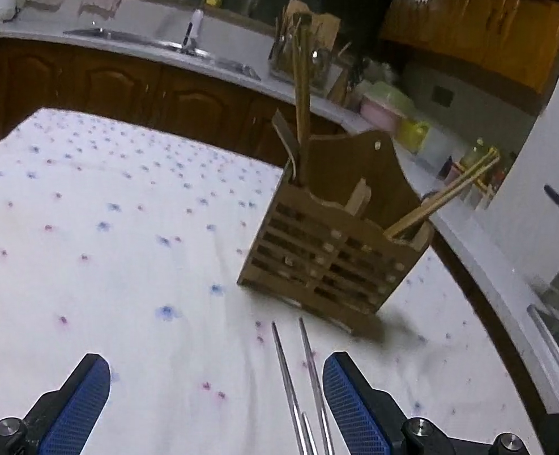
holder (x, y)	(x=332, y=251)
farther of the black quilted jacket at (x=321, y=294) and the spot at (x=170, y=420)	Not in frame.
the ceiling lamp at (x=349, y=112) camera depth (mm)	Not visible.
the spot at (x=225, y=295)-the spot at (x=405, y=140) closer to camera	spot at (x=225, y=295)
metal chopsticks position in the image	(x=310, y=438)
